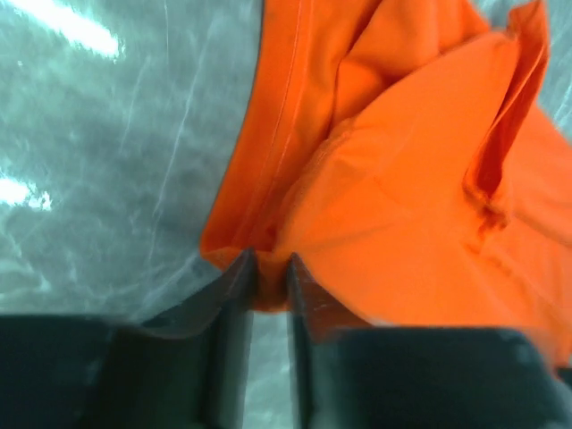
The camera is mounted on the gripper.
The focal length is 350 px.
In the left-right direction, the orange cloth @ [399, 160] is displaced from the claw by 8 cm to the right.
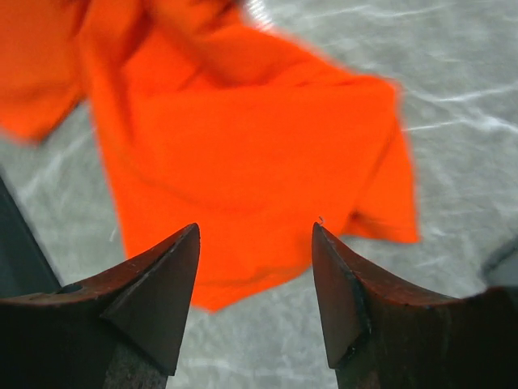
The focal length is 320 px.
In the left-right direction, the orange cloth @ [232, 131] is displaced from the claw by 2 cm to the left.
